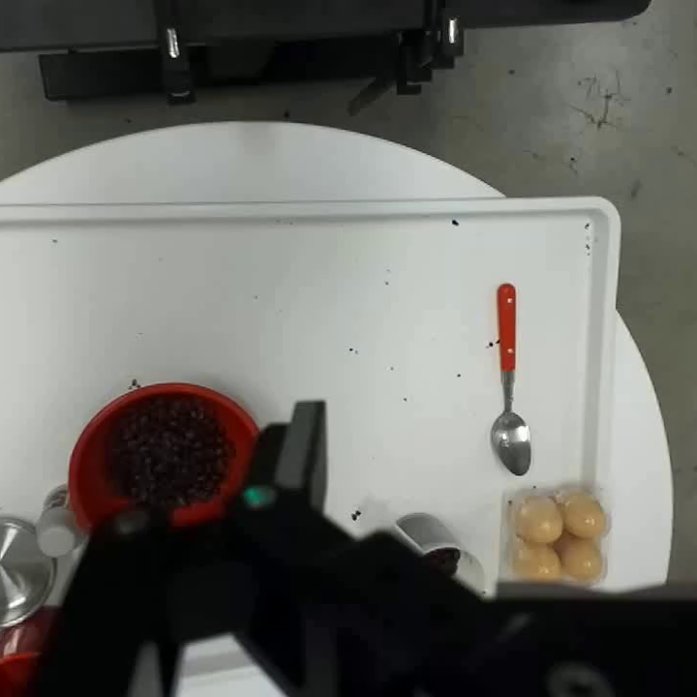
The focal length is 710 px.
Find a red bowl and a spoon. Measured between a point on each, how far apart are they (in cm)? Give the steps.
Red bowl: pixel (97, 501), depth ≈ 61.0 cm
Spoon: pixel (510, 432), depth ≈ 71.7 cm
Offset across the image ≈ 37.7 cm
Depth offset = 71.7 − 61.0 = 10.7 cm
Total distance = √(offset across the image² + depth offset²) = √(37.7² + 10.7²) = 39.2 cm
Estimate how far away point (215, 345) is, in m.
0.637
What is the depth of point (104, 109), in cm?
121.4
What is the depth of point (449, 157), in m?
1.400
